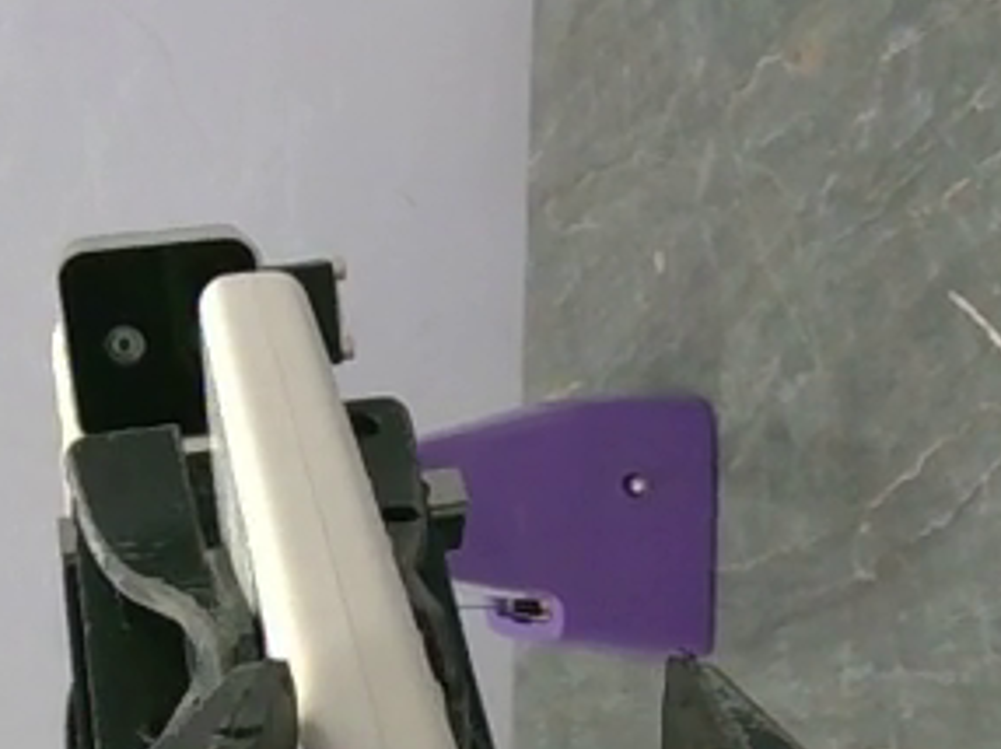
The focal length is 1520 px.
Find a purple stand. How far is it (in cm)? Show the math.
Location: (589, 540)
Edges: (568, 404), (568, 642)
Apparent span = 642 - 404 = 238 px
Real span ≈ 9.5 cm
Depth = focal length × real span / apparent span = 1520 × 9.5 / 238 = 60.7 cm
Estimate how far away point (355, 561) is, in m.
0.18
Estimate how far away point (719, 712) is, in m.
0.12
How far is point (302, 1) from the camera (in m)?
0.81
